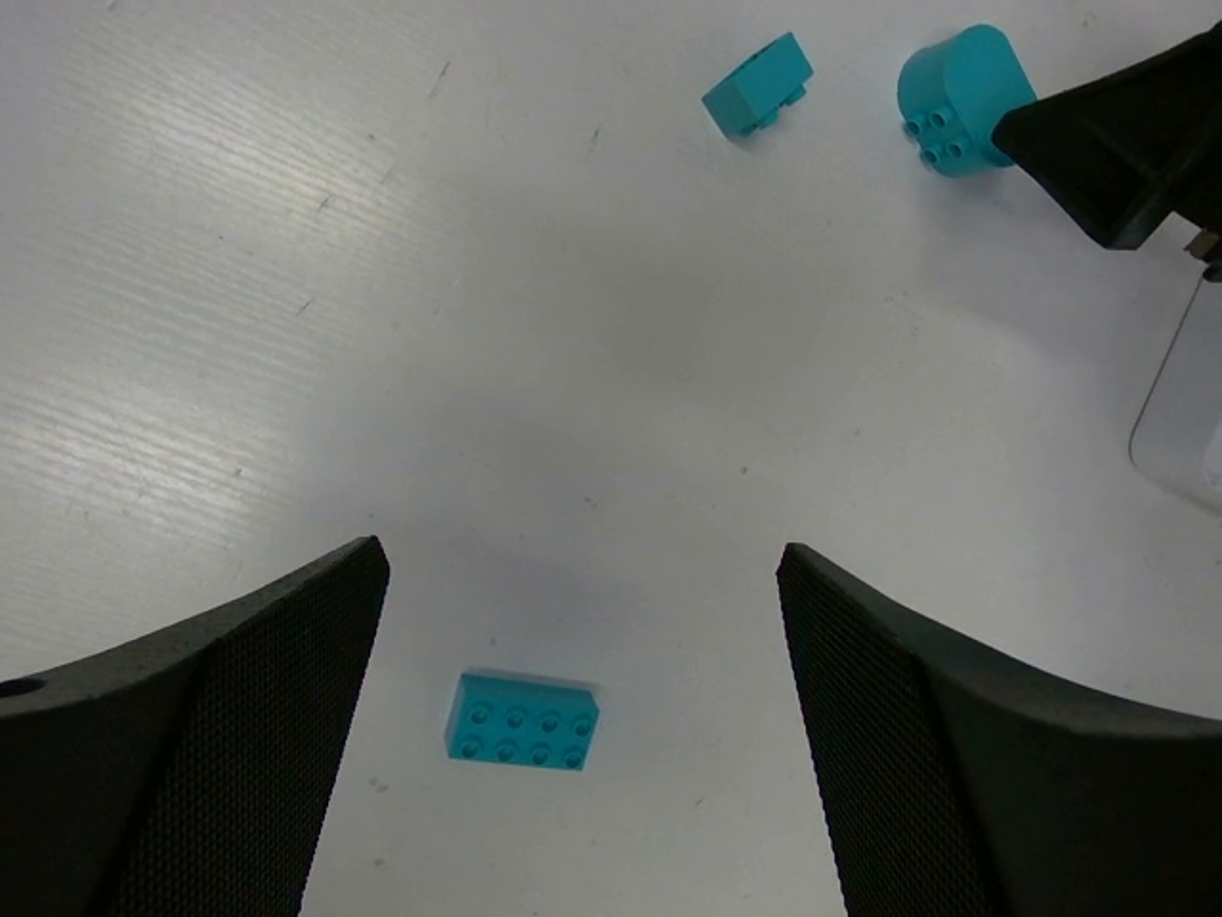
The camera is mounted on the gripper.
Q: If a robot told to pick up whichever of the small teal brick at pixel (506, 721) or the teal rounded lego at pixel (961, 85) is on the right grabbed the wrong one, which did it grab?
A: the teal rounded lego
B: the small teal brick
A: B
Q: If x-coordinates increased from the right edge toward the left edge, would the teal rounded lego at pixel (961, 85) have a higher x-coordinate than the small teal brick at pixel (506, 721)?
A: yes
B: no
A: B
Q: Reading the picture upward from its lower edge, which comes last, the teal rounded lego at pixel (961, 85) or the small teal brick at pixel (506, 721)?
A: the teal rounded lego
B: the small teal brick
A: A
